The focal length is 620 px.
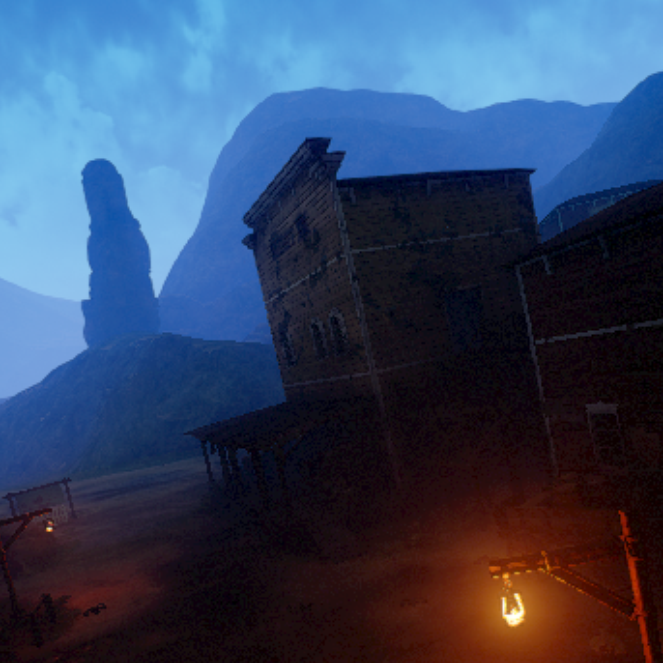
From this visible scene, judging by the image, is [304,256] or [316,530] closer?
[316,530]

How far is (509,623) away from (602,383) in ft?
29.1

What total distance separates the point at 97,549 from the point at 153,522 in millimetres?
3536

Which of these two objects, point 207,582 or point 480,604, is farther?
point 207,582

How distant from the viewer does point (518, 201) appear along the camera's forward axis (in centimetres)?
2343

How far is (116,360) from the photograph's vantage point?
3112 inches

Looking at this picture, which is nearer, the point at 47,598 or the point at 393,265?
the point at 47,598

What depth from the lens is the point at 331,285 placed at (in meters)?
22.2

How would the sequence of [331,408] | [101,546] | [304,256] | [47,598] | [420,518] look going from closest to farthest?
[47,598]
[420,518]
[331,408]
[304,256]
[101,546]

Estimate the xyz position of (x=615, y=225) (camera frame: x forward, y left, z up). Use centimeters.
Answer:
(1262, -585, 214)

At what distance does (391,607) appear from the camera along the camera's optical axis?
1306cm

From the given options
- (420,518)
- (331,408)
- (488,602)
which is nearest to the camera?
(488,602)

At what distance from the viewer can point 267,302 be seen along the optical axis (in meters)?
29.4

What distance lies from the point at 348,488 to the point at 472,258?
9337 millimetres

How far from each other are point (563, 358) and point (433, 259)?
785 centimetres

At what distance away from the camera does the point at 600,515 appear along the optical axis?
11.6 m

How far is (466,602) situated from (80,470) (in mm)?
57164

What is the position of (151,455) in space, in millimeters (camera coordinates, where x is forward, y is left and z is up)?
(60152, 17212, -12144)

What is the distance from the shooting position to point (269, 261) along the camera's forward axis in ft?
92.2

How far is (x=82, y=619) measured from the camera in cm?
1713

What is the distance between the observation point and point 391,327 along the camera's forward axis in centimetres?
2084

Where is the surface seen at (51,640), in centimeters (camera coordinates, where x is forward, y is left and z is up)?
(1588, 729, -811)

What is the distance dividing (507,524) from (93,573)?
15.7 meters
